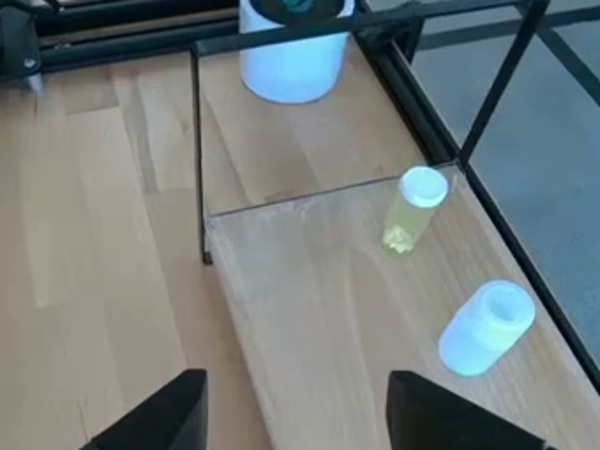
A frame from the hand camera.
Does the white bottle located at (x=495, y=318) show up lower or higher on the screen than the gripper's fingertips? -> higher
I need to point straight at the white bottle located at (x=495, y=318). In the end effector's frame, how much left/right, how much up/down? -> 4.8 in right; 2.2 in down
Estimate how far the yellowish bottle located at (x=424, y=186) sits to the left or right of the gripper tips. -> 3.8 in right
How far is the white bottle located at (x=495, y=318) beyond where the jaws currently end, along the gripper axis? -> 7.1 in
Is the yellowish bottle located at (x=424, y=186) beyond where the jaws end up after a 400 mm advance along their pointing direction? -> no
